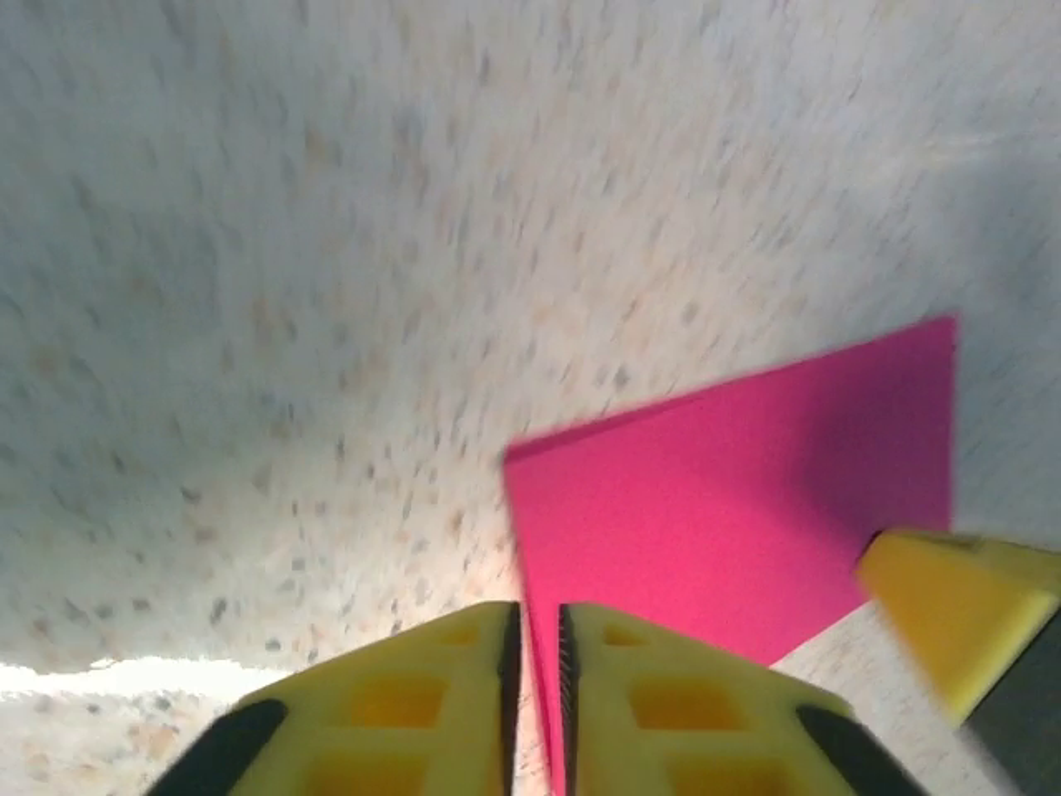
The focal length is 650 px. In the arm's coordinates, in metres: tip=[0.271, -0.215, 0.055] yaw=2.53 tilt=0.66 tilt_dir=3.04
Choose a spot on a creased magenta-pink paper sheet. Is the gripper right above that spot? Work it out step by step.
Creased magenta-pink paper sheet: at (713, 513)
Spot straight below the gripper: (411, 532)
Offset right in the image ≈ 0.089 m
Offset up in the image ≈ -0.013 m (as if seen from straight overhead; perspective puts the point's pixel above the landing spot)
Image right, in the arm's axes = (cos(yaw), sin(yaw)) = (cos(2.53), sin(2.53)) = (-0.819, 0.574)
Image up, in the arm's axes = (-sin(yaw), cos(yaw)) = (-0.574, -0.819)
Move = offset right × image right + offset up × image up = 0.089 × (-0.819, 0.574) + (-0.013) × (-0.574, -0.819) = (-0.065, 0.062) m
Target = tip + move = (0.271, -0.215) + (-0.065, 0.062) = (0.206, -0.153) m
Length of the move = √((-0.065)² + 0.062²) = 0.090 m
Lined up (within 0.02 m)? 0.090 ≥ 0.02, so no
